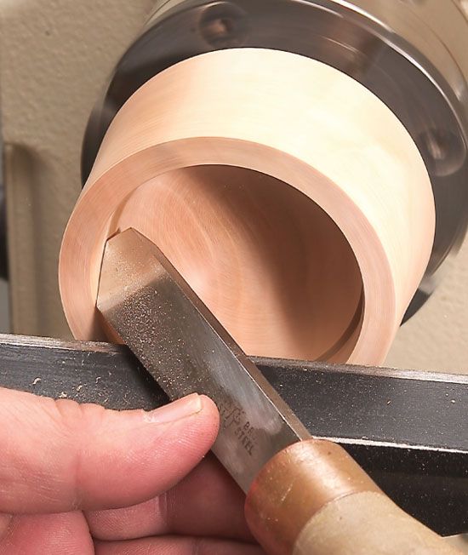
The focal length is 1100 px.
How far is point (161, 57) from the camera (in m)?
0.287
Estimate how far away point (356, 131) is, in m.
0.257
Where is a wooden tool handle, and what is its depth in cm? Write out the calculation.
Pixel: (330, 509)
Endpoints: (252, 485), (458, 552)
Span in pixels = sqrt((458 - 252)**2 + (552 - 485)**2) = 217 px
Actual span ~ 4.1 cm
Depth = focal length * actual span / span in pixels = 1100 * 4.1 / 217 = 20.8 cm
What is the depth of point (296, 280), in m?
0.306
